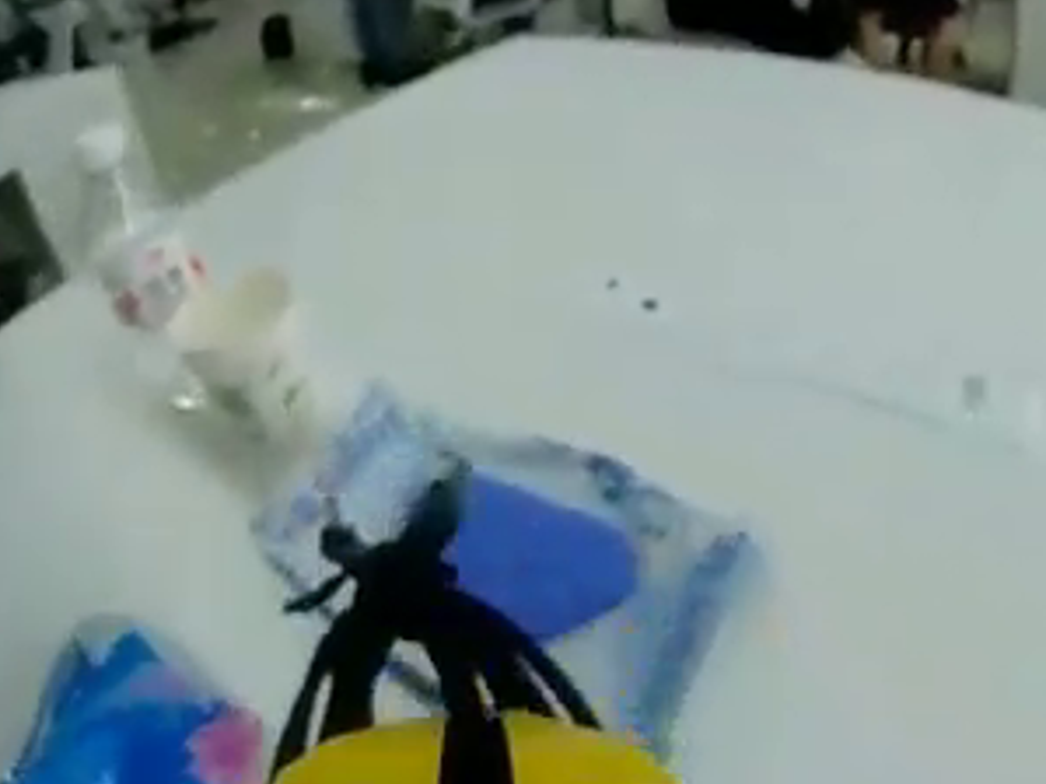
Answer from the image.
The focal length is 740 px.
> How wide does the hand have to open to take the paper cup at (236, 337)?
Width-wise, the paper cup at (236, 337) comes in at 5.2 centimetres.
